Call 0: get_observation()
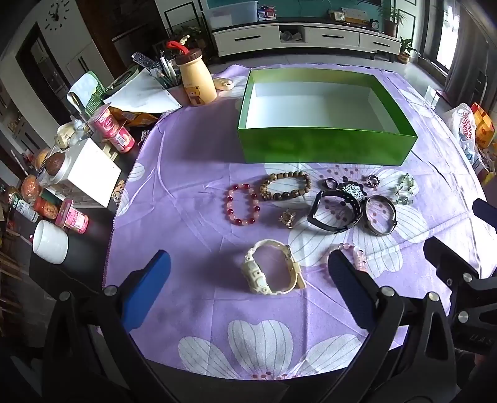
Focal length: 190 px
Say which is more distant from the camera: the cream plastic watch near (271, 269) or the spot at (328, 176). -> It's the spot at (328, 176).
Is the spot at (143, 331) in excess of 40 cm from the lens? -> No
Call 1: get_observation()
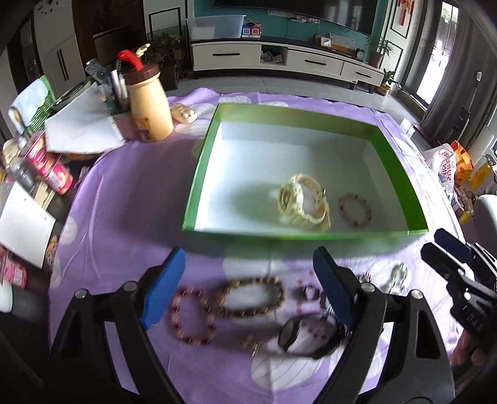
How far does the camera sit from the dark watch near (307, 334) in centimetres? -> 16.0 cm, roughly.
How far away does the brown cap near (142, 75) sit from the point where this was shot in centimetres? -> Estimated at 21.7 cm.
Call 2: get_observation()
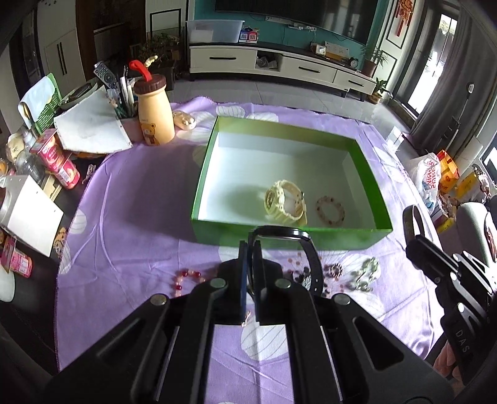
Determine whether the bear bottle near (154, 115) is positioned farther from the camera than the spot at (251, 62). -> No
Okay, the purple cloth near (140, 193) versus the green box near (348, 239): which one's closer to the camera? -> The green box is nearer the lens.
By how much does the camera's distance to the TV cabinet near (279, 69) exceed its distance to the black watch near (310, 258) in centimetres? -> Around 138.9 cm deeper.
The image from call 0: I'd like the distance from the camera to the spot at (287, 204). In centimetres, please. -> 26.1 cm from the camera.
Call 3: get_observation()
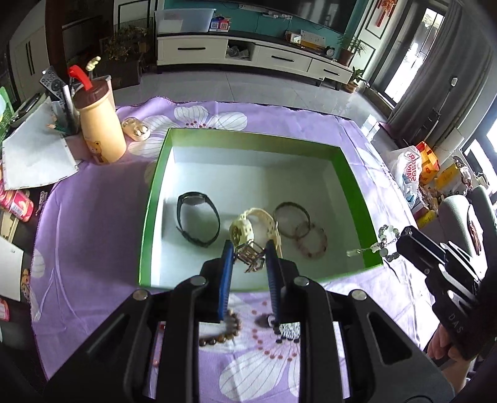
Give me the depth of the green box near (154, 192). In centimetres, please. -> I'd estimate 19.6 cm.
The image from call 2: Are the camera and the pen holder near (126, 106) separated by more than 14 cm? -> Yes
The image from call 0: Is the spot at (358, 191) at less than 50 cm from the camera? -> Yes
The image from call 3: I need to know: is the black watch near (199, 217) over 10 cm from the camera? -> Yes
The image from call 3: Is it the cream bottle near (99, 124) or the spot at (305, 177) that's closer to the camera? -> I'd say the cream bottle near (99, 124).
